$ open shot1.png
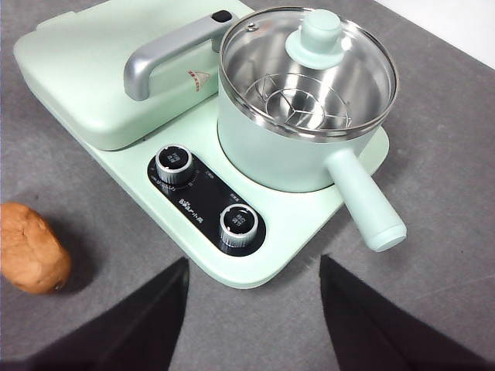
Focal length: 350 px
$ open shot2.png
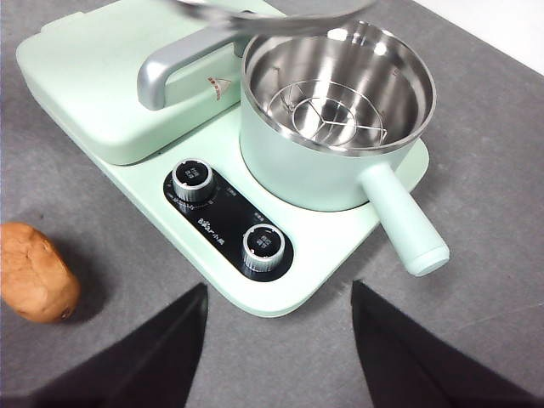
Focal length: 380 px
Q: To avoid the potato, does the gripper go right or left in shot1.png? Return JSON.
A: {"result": "right"}
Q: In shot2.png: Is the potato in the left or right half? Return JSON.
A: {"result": "left"}
